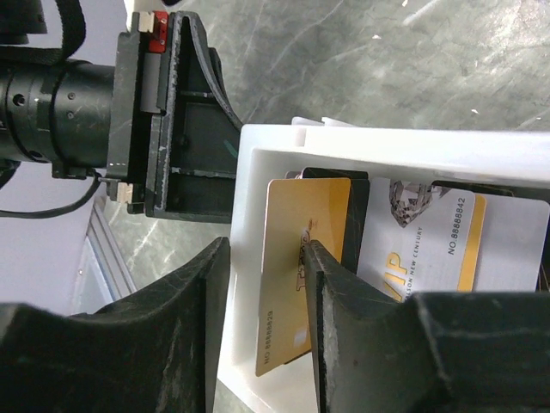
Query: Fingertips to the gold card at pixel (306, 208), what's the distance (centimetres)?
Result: around 2.1 cm
